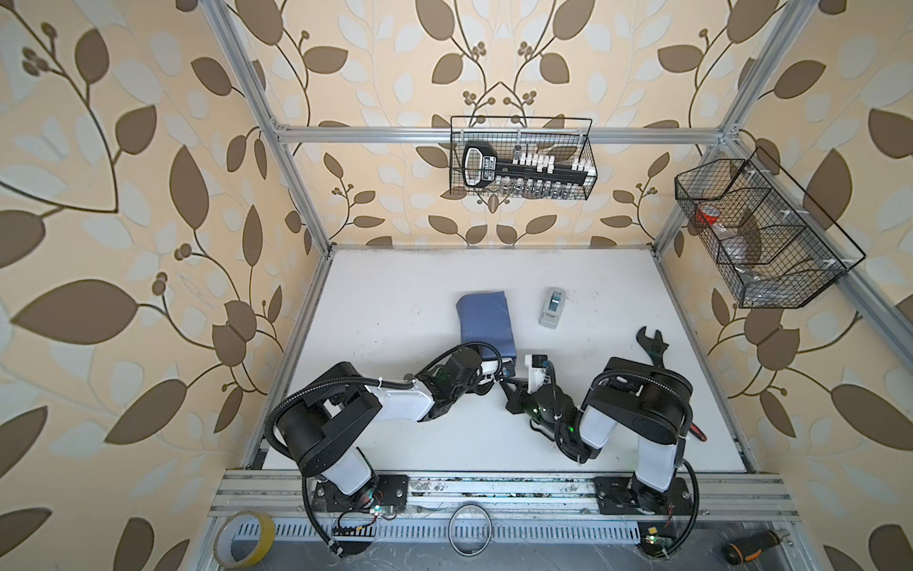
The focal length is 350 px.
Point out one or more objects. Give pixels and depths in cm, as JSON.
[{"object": "black adjustable wrench", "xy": [655, 348], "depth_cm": 96.7}, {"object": "orange handled screwdriver", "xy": [739, 551], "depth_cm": 66.5}, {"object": "grey cable loop", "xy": [489, 541], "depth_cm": 70.2}, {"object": "black socket set holder", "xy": [482, 168], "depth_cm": 85.8}, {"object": "yellow tape roll", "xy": [267, 539], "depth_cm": 71.2}]
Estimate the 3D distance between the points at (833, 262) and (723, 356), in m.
0.417
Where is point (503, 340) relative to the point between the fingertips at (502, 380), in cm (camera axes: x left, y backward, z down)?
-0.7, -3.0, -9.7
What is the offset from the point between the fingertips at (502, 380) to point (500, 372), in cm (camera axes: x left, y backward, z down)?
1.6, 13.3, -5.5
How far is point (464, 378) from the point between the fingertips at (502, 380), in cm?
22.5
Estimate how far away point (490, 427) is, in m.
0.850
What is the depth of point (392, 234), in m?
1.231
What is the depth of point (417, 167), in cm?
102.0
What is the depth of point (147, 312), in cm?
59.8
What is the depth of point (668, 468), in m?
0.584
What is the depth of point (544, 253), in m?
1.212
